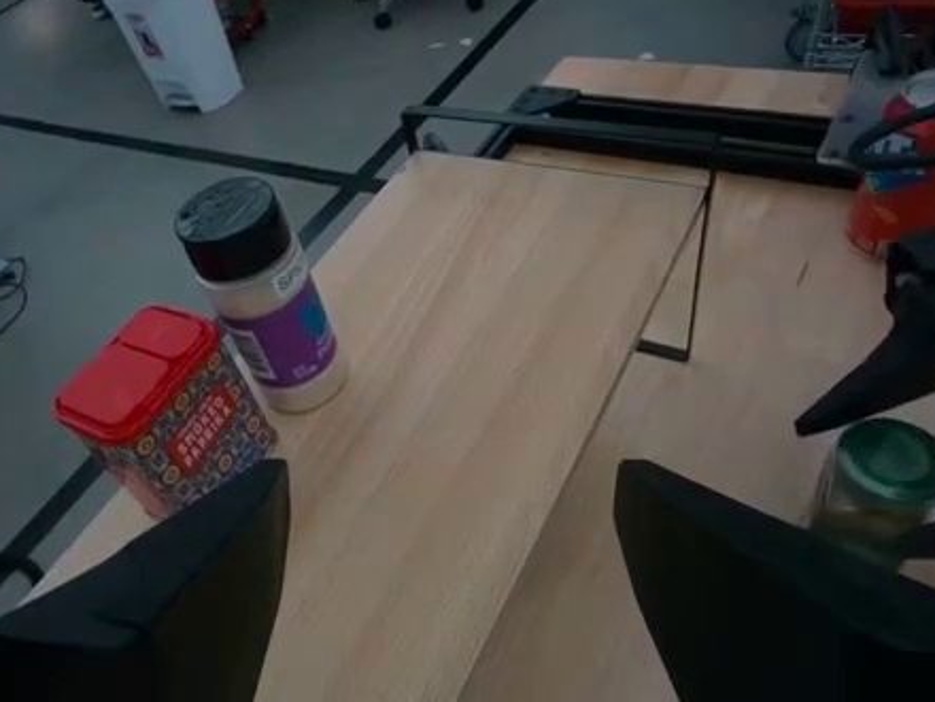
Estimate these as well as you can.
With x increasing rightward, is the step dx from the purple-labelled jar to the image centre positive?
yes

To move the purple-labelled jar off the picture by the shortest route, should it be slid right or left?
left

